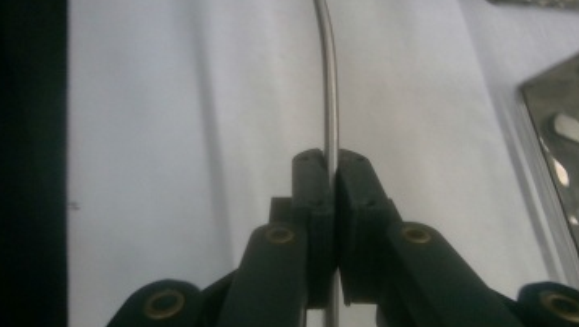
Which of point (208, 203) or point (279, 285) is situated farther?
point (208, 203)

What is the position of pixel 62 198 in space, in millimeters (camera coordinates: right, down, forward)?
(-79, 12, 124)

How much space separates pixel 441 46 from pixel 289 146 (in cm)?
12.1

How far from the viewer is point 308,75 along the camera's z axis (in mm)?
170

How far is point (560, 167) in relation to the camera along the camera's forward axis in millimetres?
197

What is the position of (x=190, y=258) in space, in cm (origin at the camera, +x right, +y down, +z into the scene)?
(-3.7, 3.5, 13.2)

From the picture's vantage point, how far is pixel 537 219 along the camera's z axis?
0.195m

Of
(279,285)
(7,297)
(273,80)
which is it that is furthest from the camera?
(273,80)

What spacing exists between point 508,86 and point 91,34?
0.230 meters

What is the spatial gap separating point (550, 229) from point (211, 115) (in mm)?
195

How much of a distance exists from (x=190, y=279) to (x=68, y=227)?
0.148 ft

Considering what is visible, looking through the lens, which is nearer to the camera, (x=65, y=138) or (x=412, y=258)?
(x=412, y=258)

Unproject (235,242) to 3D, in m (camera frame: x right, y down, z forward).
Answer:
(-0.021, 0.031, 0.139)

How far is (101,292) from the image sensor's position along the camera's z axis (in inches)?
4.74

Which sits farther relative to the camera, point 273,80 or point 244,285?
point 273,80

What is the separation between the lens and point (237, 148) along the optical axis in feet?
0.488

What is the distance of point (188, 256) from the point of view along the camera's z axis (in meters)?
0.132

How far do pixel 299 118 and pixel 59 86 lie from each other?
0.317 feet

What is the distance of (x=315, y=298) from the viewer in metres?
0.080

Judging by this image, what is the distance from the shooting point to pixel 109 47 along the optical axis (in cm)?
14.2

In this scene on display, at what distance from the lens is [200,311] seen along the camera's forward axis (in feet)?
0.182

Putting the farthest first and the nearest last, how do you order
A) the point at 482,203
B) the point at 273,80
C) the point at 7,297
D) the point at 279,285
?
1. the point at 482,203
2. the point at 273,80
3. the point at 7,297
4. the point at 279,285
